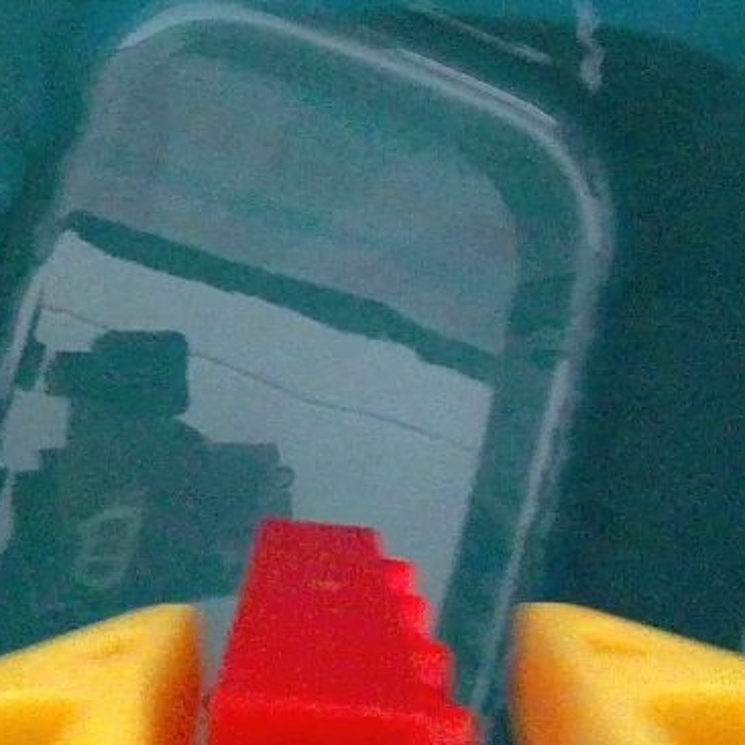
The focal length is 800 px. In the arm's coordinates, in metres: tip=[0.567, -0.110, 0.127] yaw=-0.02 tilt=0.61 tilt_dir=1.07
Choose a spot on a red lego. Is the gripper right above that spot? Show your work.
Red lego: pixel (334, 729)
Where the gripper would land: (359, 646)
Error right in the image ~ -0.010 m
Error up in the image ~ 0.000 m
Image right, in the arm's axes = (cos(yaw), sin(yaw)) = (cos(-0.02), sin(-0.02)) = (1.000, -0.020)
Image up, in the arm's axes = (-sin(yaw), cos(yaw)) = (0.020, 1.000)
Move = error right * image right + error up * image up = -0.010 * (1.000, -0.020) + 0.000 * (0.020, 1.000) = (-0.010, 0.000) m
Target = tip + move = (0.567, -0.110) + (-0.010, 0.000) = (0.557, -0.110) m
Length of the move = sqrt((-0.010)**2 + 0.000**2) = 0.010 m
Lined up (within 0.02 m)? 0.010 < 0.02, so yes
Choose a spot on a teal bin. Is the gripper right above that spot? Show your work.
Teal bin: pixel (393, 194)
Where the gripper would land: (359, 646)
Error right in the image ~ 0.039 m
Error up in the image ~ 0.080 m
Image right, in the arm's axes = (cos(yaw), sin(yaw)) = (cos(-0.02), sin(-0.02)) = (1.000, -0.020)
Image up, in the arm's axes = (-sin(yaw), cos(yaw)) = (0.020, 1.000)
Move = error right * image right + error up * image up = 0.039 * (1.000, -0.020) + 0.080 * (0.020, 1.000) = (0.041, 0.079) m
Target = tip + move = (0.567, -0.110) + (0.041, 0.079) = (0.608, -0.031) m
Length of the move = sqrt(0.041**2 + 0.079**2) = 0.089 m
Lined up (within 0.02 m)? 0.089 >= 0.02, so no
